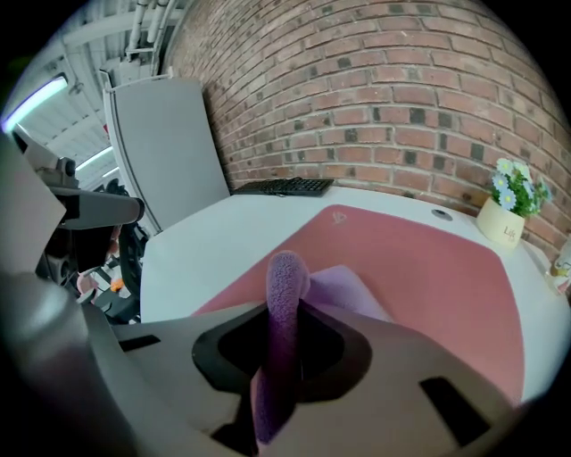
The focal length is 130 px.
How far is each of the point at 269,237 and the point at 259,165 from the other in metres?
0.547

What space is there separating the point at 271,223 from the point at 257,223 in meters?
0.037

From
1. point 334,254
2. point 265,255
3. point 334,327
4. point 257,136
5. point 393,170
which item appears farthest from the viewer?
point 257,136

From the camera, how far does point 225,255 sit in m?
0.231

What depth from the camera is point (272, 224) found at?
29.5 cm

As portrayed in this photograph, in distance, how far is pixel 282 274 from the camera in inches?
3.87

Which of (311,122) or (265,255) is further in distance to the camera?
(311,122)

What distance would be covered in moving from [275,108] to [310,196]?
15.79 inches

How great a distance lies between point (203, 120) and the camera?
22.74 inches

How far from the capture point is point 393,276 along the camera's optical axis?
137 millimetres

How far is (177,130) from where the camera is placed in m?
0.497

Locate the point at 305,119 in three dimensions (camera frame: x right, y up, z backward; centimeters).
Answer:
(6.8, 39.8, -38.6)

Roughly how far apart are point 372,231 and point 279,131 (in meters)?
0.517

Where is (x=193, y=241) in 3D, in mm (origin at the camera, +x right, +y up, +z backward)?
(-232, -21, -298)

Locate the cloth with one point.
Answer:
(288, 278)

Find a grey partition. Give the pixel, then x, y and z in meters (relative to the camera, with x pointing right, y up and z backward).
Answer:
(169,152), at (-0.602, 0.420, -0.507)

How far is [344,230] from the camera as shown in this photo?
23.0 centimetres

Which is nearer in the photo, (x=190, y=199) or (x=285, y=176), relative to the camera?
(x=285, y=176)

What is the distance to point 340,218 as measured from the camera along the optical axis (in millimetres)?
265
